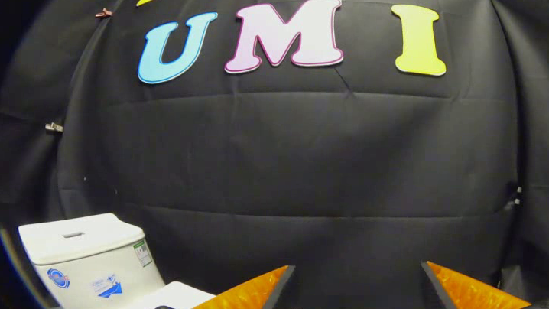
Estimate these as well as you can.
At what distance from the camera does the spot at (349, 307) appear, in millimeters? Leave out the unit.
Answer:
622
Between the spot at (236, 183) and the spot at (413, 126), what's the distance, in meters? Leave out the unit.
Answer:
0.538
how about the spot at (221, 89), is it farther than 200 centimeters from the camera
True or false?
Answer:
false
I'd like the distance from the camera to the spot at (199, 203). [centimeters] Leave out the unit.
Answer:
73.8
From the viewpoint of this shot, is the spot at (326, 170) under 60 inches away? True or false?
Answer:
true
